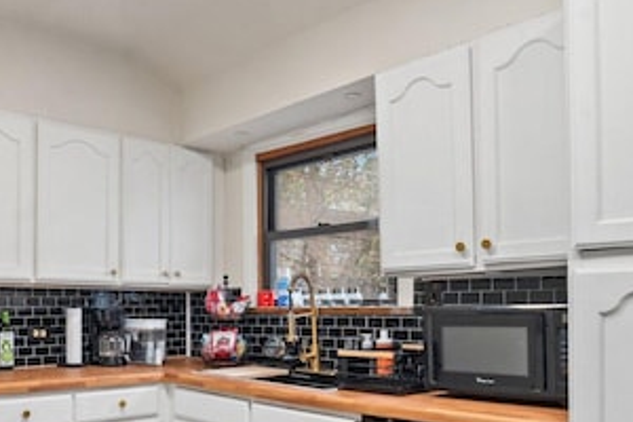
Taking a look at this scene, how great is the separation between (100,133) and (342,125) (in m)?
1.14

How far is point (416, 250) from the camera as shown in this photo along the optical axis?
2334mm

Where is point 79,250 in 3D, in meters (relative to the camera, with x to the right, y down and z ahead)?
(-1.09, 0.17, 2.87)

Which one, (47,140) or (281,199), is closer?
(47,140)

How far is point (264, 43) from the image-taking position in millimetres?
3146

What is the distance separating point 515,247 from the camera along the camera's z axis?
213 cm

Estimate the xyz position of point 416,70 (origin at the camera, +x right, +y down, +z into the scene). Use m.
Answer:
(0.32, -0.47, 2.42)

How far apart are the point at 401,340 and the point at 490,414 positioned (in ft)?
3.13

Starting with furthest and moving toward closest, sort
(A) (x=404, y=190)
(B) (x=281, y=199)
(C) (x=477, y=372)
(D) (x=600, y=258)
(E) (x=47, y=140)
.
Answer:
(B) (x=281, y=199) → (E) (x=47, y=140) → (A) (x=404, y=190) → (C) (x=477, y=372) → (D) (x=600, y=258)

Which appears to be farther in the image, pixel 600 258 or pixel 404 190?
pixel 404 190

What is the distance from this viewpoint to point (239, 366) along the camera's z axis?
3.03 m

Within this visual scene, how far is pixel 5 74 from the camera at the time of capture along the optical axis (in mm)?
2879

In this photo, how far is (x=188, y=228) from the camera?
340 cm

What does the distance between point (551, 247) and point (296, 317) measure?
1394 mm

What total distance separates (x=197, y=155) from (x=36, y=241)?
3.56 ft

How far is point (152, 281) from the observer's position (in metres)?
3.18

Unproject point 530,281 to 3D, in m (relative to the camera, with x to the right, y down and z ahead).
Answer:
(0.70, 0.25, 2.34)

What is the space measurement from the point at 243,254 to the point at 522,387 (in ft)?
6.21

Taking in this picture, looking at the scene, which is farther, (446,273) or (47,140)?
(47,140)

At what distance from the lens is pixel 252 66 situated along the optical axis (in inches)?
127

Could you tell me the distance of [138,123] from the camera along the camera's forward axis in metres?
3.38

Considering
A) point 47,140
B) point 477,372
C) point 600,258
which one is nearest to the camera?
point 600,258

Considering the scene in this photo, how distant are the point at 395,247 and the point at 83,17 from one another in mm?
1782
